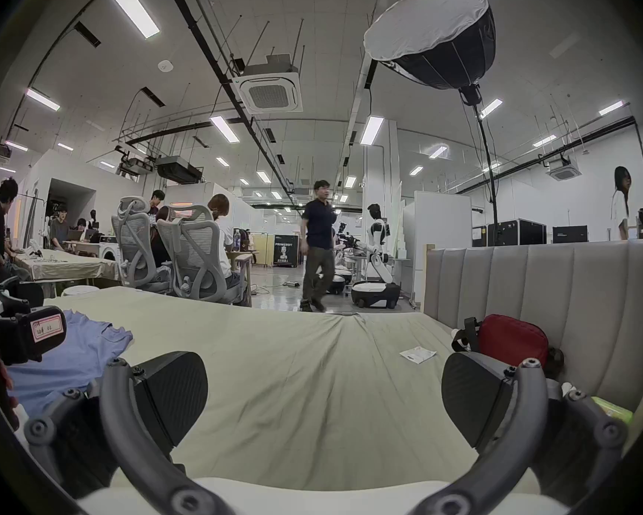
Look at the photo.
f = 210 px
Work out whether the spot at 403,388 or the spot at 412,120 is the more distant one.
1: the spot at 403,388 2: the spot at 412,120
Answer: 2
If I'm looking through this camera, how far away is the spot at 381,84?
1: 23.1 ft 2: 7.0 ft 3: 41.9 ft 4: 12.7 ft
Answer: 4
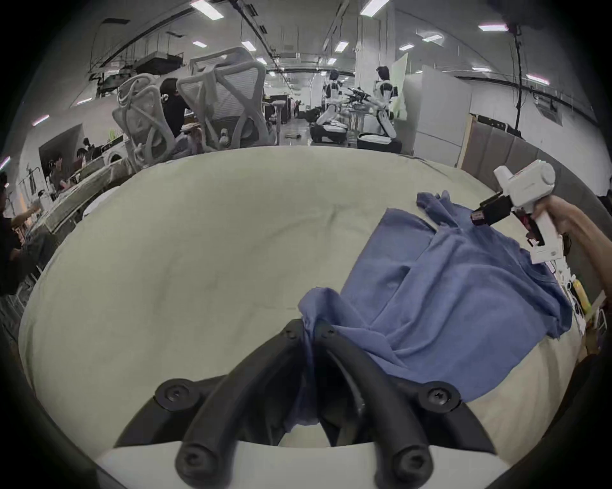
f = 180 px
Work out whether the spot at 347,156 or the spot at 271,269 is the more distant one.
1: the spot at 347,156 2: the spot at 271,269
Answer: 1
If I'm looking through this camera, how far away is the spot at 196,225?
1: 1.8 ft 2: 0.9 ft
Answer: 2
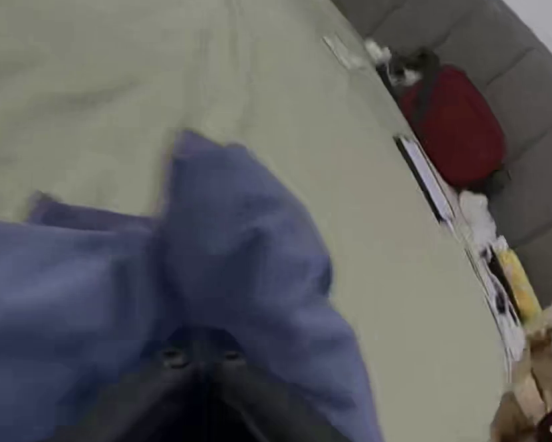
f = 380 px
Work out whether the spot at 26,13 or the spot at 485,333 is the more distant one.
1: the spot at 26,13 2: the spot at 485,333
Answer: 2
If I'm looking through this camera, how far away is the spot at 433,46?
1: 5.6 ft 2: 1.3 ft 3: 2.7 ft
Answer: 3
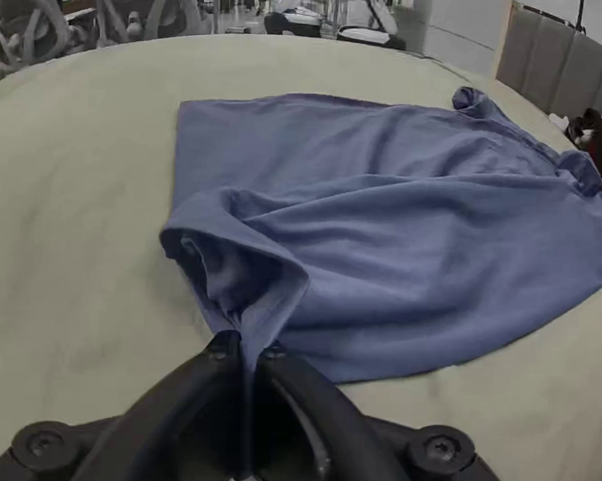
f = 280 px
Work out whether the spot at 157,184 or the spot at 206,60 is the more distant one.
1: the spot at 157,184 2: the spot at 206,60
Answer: 2
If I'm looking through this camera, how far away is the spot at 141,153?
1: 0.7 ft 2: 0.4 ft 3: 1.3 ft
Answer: 1
